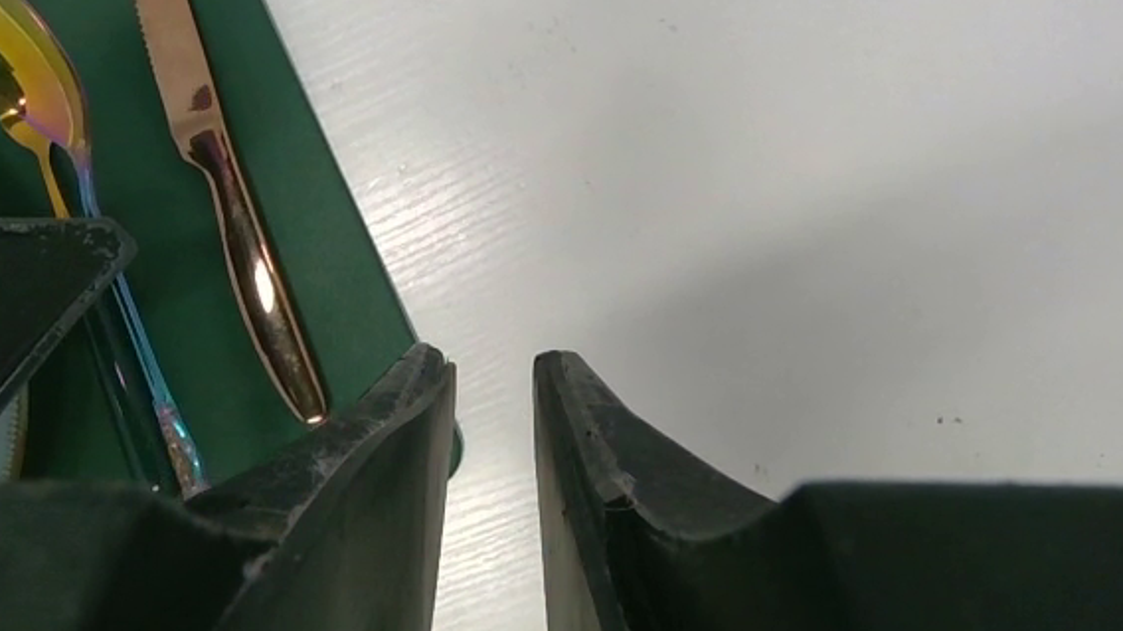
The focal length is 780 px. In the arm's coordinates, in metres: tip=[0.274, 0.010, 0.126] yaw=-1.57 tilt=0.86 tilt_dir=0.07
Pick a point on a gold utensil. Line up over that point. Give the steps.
Gold utensil: pixel (14, 56)
Going straight down, the gripper lands at: (519, 317)
Offset right in the picture ≈ -0.128 m
Offset up in the picture ≈ 0.072 m
Picture right, in the arm's axes = (cos(yaw), sin(yaw)) = (cos(-1.57), sin(-1.57)) = (0.001, -1.000)
Picture up, in the arm's axes = (-sin(yaw), cos(yaw)) = (1.000, 0.001)
Move = offset right · picture right + offset up · picture up = -0.128 · (0.001, -1.000) + 0.072 · (1.000, 0.001) = (0.072, 0.128) m
Target = tip + move = (0.274, 0.010) + (0.072, 0.128) = (0.346, 0.138) m
Distance to move = √(0.072² + 0.128²) = 0.147 m
Lined up before moving (within 0.02 m)? 0.147 ≥ 0.02, so no
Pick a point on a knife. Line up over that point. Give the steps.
Knife: pixel (176, 54)
Going straight down, the gripper lands at: (519, 317)
Offset right in the picture ≈ -0.121 m
Offset up in the picture ≈ 0.091 m
Picture right, in the arm's axes = (cos(yaw), sin(yaw)) = (cos(-1.57), sin(-1.57)) = (0.001, -1.000)
Picture up, in the arm's axes = (-sin(yaw), cos(yaw)) = (1.000, 0.001)
Move = offset right · picture right + offset up · picture up = -0.121 · (0.001, -1.000) + 0.091 · (1.000, 0.001) = (0.091, 0.121) m
Target = tip + move = (0.274, 0.010) + (0.091, 0.121) = (0.365, 0.131) m
Distance to move = √(0.091² + 0.121²) = 0.151 m
Lined up before moving (within 0.02 m)? 0.151 ≥ 0.02, so no
